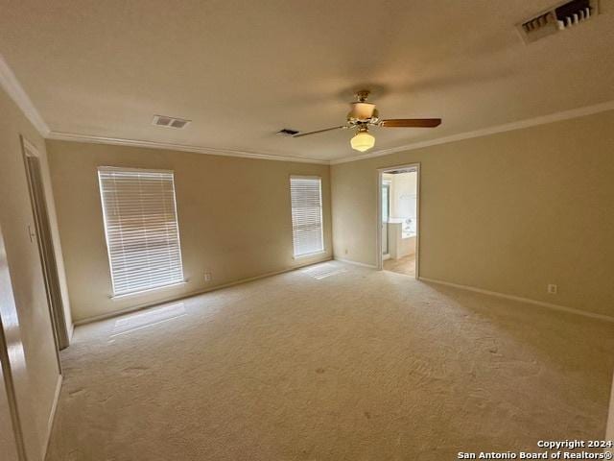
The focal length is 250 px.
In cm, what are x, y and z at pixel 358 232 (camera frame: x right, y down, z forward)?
(112, 5, 545)

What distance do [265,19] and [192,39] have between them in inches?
18.1

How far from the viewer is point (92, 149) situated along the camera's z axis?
10.5 ft

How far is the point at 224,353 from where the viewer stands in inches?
97.7

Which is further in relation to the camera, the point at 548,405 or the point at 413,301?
the point at 413,301

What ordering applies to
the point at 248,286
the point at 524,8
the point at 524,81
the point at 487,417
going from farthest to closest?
the point at 248,286
the point at 524,81
the point at 487,417
the point at 524,8

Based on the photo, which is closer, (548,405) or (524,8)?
(524,8)

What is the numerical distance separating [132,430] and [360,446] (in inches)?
58.3

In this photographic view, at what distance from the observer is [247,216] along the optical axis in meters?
4.64

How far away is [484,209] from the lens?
3.60 metres

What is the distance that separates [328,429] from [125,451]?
4.08 feet

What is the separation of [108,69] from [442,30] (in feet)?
7.00

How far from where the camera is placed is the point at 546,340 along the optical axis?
8.14 feet

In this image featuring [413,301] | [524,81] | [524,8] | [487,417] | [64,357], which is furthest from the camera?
[413,301]

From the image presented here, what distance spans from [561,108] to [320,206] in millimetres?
4016

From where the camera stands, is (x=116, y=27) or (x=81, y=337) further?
(x=81, y=337)

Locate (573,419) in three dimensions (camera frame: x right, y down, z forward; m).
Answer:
(1.71, 1.21, 1.61)

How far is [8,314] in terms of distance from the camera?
982 millimetres

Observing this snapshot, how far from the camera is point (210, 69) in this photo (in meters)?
1.76

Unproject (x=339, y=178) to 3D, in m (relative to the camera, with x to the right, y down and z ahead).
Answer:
(0.73, -1.19, 5.69)

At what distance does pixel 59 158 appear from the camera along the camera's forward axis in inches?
119

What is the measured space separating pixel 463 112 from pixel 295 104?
1.91m

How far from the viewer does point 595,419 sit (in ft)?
5.23
